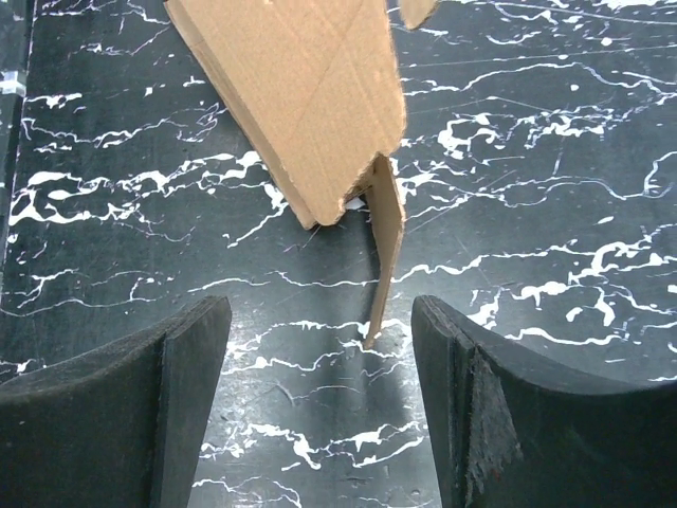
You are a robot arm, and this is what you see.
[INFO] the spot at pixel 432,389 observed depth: 123 mm
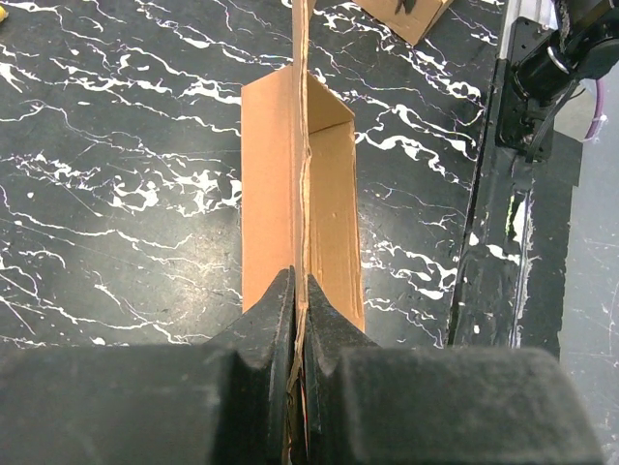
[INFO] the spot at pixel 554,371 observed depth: 32 mm
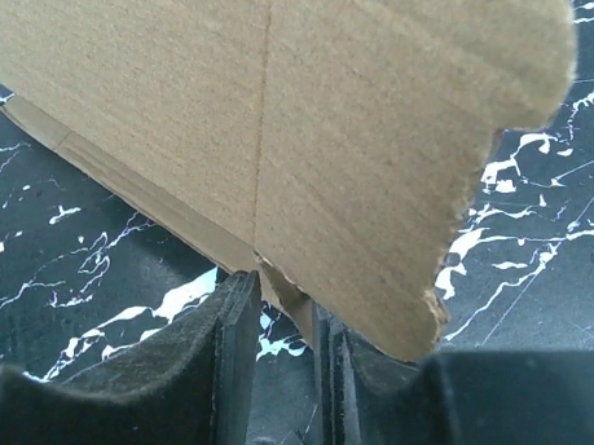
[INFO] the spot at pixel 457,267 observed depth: 197 mm
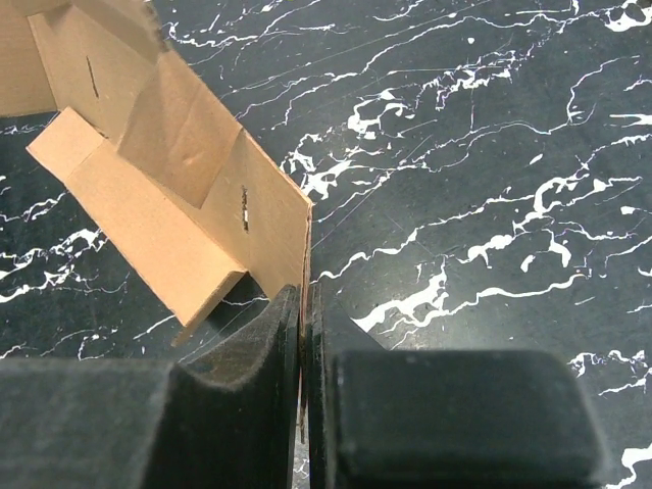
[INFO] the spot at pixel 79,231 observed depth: 287 mm
